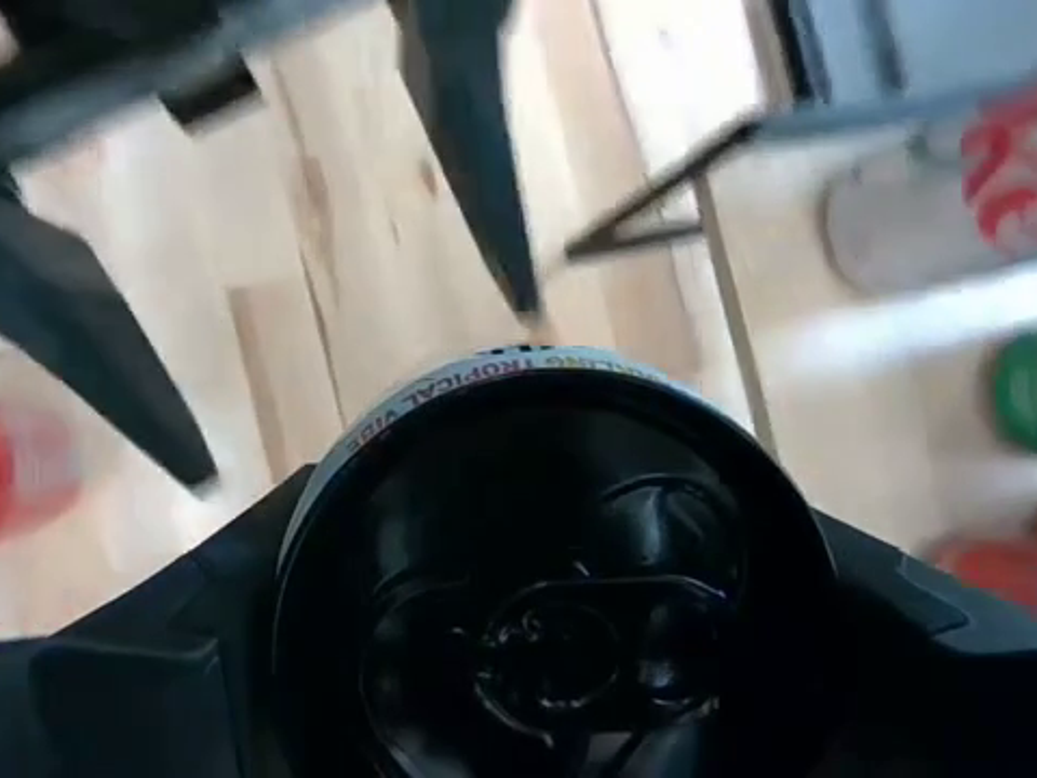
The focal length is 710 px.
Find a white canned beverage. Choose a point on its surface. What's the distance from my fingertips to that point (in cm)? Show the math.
Where the fingertips would meet: pixel (542, 501), depth ~ 10.9 cm
White canned beverage: pixel (1027, 180), depth ~ 22.5 cm
Forward = object depth - fingertip depth = 22.5 - 10.9 = 11.6 cm
Right of the fingertips ~ 16.8 cm
Down from the fingertips ~ -8.3 cm
Straight-line distance = sqrt(forward**2 + right**2 + down**2) = sqrt(11.6**2 + 16.8**2 + (-8.3)**2) = 22.0 cm
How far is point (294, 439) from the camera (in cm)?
38.4
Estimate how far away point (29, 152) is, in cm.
14.5
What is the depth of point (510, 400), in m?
0.073
